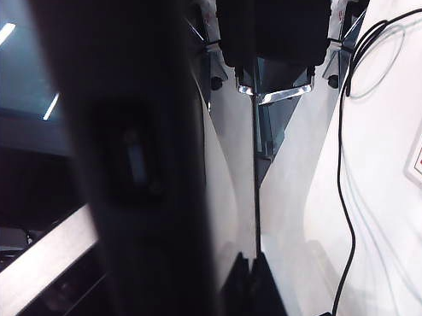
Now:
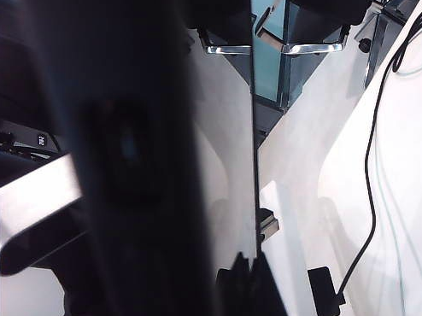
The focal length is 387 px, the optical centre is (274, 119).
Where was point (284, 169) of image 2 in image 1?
[281, 218]
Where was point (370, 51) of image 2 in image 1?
[339, 86]
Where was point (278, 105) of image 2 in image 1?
[264, 154]
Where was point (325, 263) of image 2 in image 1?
[323, 308]
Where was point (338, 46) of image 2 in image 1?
[307, 87]
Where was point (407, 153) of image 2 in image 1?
[373, 180]
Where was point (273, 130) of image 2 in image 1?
[264, 180]
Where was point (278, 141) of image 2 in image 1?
[271, 190]
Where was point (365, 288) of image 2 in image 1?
out of view
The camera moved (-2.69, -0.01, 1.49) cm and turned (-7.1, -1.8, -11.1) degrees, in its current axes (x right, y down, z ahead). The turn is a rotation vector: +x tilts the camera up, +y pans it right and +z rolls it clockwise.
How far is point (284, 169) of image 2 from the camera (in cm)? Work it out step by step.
Match in image 1: (281, 218)
Lens distortion: small
Corrected for the turn = (281, 218) rotated by (7.1, 1.8, 11.1) degrees = (279, 169)
Disparity in x = 279 − 284 = -5 px, too small to triangulate
Depth by eye ≈ 239.1 cm
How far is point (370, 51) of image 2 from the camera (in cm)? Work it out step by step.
Match in image 1: (339, 86)
Lens distortion: small
Corrected for the turn = (339, 86) rotated by (7.1, 1.8, 11.1) degrees = (363, 52)
Disparity in x = 363 − 370 = -7 px, too small to triangulate
Depth by eye ≈ 175.1 cm
